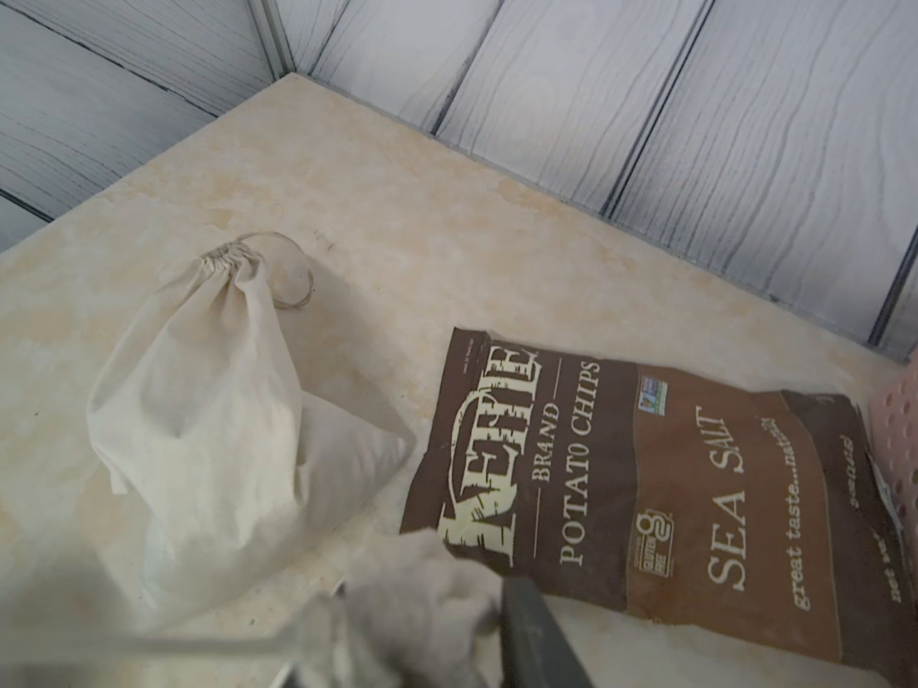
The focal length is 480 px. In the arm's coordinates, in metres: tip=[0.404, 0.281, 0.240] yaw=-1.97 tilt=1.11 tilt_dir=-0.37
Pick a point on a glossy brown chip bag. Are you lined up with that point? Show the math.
Glossy brown chip bag: at (646, 489)
Going straight down, the gripper lands at: (439, 595)
Offset right in the image ≈ 0.109 m
Offset up in the image ≈ 0.078 m
Image right, in the arm's axes = (cos(yaw), sin(yaw)) = (cos(-1.97), sin(-1.97)) = (-0.389, -0.921)
Image up, in the arm's axes = (-sin(yaw), cos(yaw)) = (0.921, -0.389)
Move = offset right * image right + offset up * image up = 0.109 * (-0.389, -0.921) + 0.078 * (0.921, -0.389) = (0.029, -0.131) m
New position = tip + move = (0.404, 0.281) + (0.029, -0.131) = (0.433, 0.150) m
Length of the move = sqrt(0.029^2 + (-0.131)^2) = 0.134 m
Lined up (within 0.02 m)? 0.134 >= 0.02, so no
